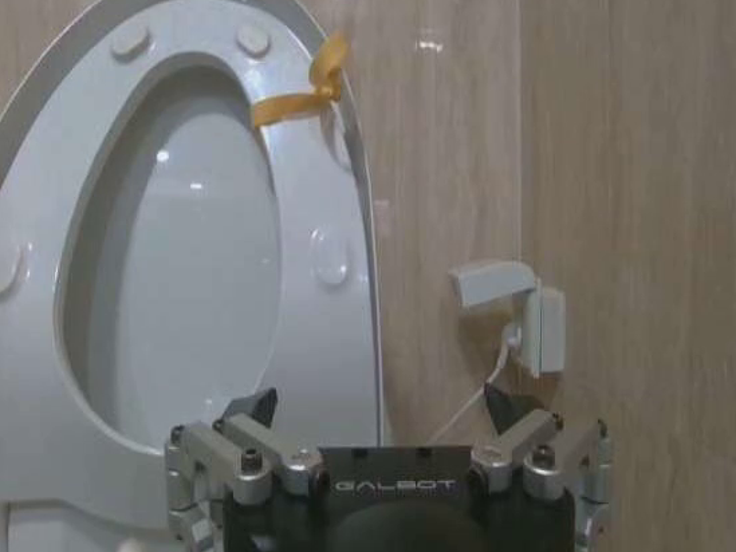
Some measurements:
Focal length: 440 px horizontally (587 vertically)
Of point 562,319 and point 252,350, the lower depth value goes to point 252,350.
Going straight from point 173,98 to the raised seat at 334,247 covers 0.23 m.
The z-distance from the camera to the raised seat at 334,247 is 0.40 m.
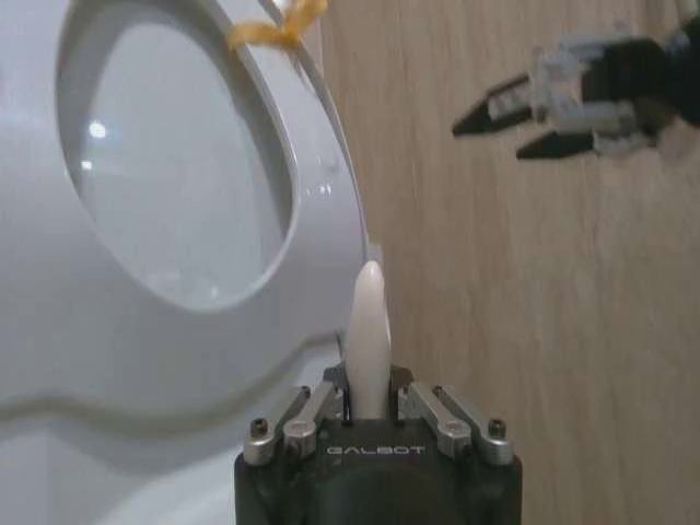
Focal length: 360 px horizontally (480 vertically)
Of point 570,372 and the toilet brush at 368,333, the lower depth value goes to the toilet brush at 368,333.
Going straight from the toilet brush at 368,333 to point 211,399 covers 0.20 m.
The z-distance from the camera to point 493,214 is 0.59 m.
